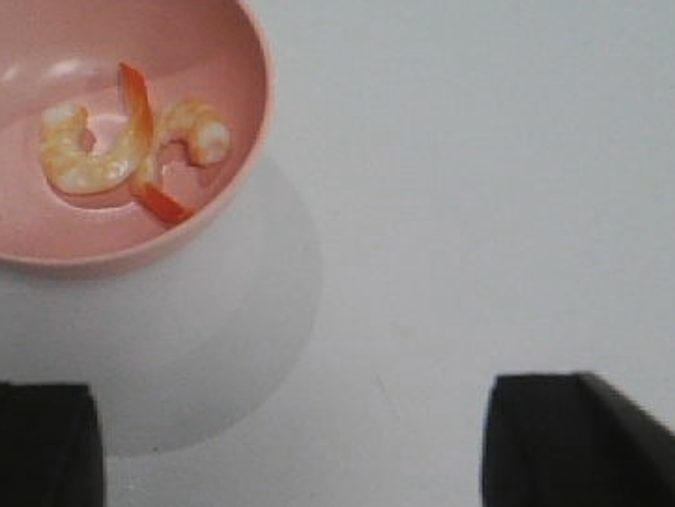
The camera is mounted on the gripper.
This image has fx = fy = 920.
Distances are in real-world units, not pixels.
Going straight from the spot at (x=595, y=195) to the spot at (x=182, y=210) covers 167 mm.
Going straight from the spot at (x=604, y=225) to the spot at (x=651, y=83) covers 76 mm.
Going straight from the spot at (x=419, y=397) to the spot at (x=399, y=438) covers 17 mm.
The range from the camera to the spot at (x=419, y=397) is 336 mm.
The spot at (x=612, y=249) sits 370 mm from the camera.
